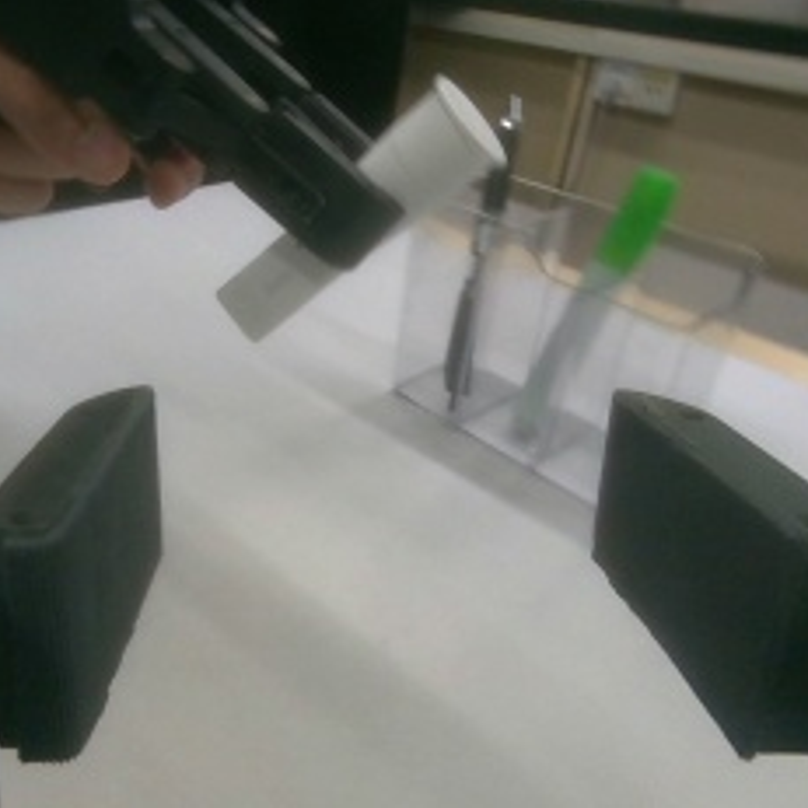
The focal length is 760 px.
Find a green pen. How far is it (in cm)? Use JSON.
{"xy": [641, 211], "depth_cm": 29.7}
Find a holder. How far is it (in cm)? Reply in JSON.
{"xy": [487, 295], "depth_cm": 31.5}
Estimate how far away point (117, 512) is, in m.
0.081
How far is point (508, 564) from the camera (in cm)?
27.8
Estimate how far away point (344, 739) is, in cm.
21.2
